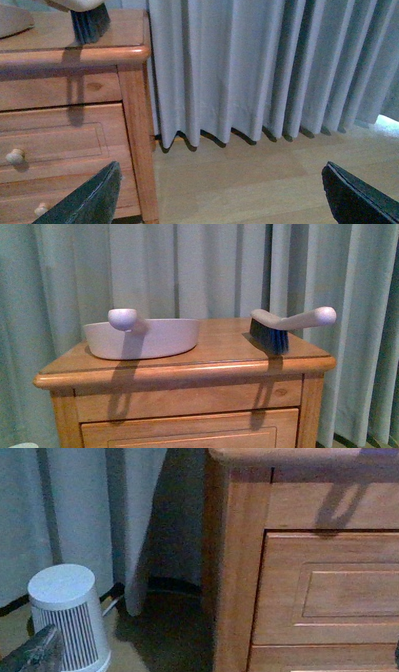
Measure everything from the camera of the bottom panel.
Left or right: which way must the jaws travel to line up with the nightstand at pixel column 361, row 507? right
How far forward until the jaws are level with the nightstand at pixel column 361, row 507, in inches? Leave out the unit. 10.9
